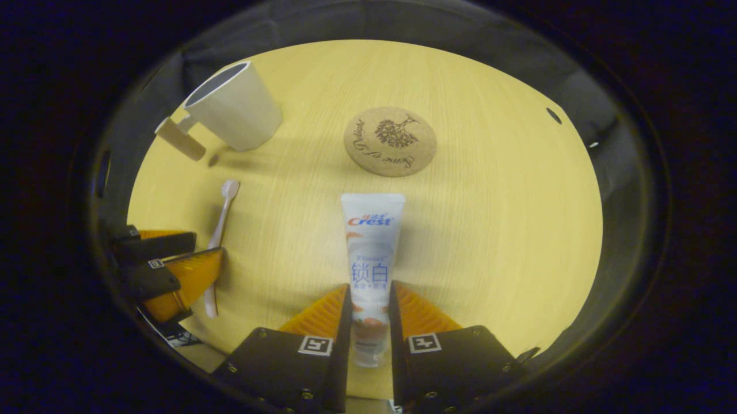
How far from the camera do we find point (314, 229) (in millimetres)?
155

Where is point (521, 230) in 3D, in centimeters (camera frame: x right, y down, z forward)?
(16.5, 0.7, 14.8)

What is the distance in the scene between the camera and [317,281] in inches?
5.95

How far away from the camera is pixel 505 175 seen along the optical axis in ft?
0.508

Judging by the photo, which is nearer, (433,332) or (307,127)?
(433,332)

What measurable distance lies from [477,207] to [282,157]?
0.193 meters

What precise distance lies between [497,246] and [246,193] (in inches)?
9.96

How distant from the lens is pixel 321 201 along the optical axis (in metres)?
0.157

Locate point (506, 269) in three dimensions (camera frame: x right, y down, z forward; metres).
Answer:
(0.143, 0.051, 0.146)

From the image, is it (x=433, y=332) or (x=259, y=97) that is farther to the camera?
(x=259, y=97)

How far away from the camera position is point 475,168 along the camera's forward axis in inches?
6.12

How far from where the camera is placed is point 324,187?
158mm

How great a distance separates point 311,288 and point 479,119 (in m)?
0.277

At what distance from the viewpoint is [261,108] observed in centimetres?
12.4

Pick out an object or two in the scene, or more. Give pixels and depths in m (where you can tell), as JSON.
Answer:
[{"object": "cup", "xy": [233, 110]}, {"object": "white toothpaste tube", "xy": [369, 258]}, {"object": "coaster", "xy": [391, 141]}, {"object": "toothbrush", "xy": [218, 230], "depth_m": 0.154}]

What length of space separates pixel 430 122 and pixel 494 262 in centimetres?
17.2

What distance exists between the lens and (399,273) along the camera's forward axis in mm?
149

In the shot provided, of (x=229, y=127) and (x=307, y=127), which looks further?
(x=307, y=127)
